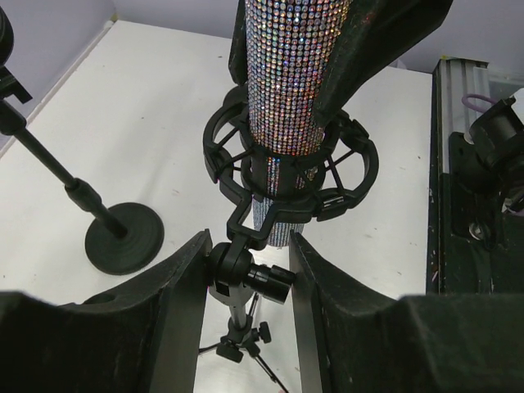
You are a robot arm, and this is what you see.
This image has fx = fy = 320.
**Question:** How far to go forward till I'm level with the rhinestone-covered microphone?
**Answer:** About 0.032 meters.

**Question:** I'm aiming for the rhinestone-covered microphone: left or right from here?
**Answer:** Right, that's it.

